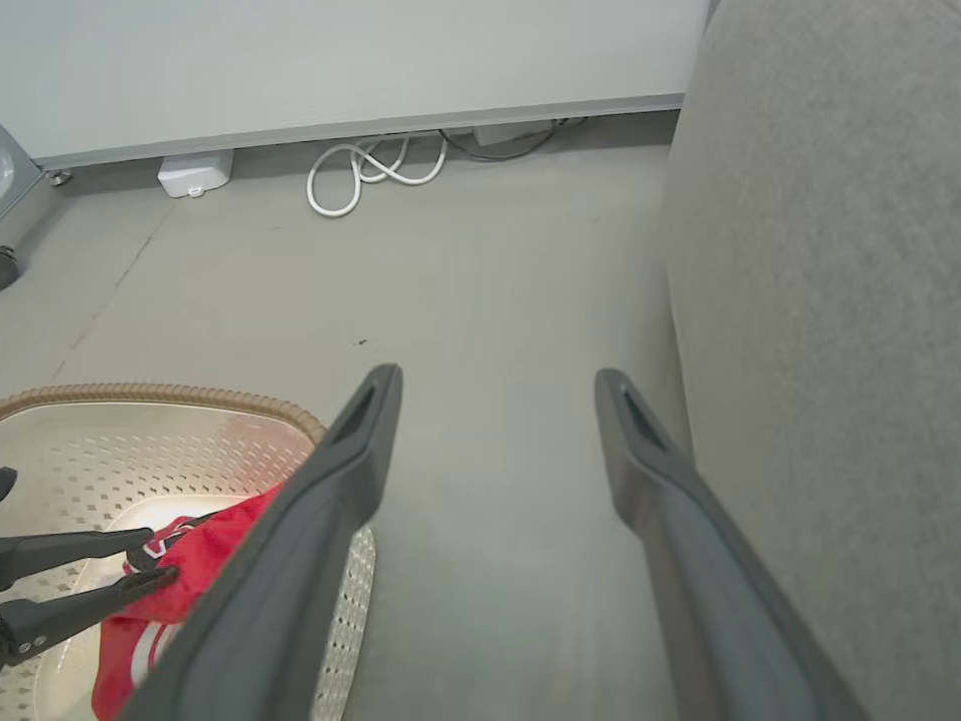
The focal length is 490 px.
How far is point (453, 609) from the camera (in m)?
0.361
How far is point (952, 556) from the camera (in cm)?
10.0
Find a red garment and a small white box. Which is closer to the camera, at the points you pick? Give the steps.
Red garment: pixel (192, 544), depth ≈ 28.7 cm
Small white box: pixel (192, 173), depth ≈ 68.8 cm
Depths: 28.7 < 68.8
Answer: red garment
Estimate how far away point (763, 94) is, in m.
0.207
